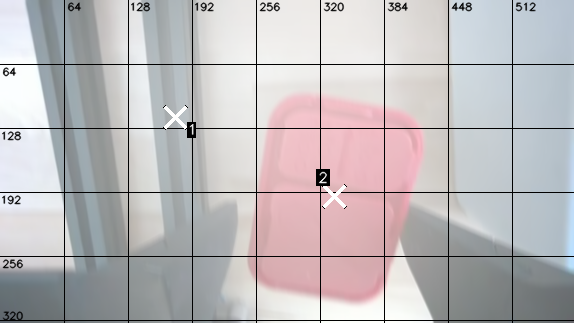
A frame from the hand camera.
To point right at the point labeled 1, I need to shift 6.9 centimetres to the left and 2.7 centimetres up.
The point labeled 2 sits 9.4 centimetres from the camera.
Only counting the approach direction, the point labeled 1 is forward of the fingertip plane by 5.3 centimetres.
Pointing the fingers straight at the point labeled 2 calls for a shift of 0.4 centimetres to the right and 1.4 centimetres up.
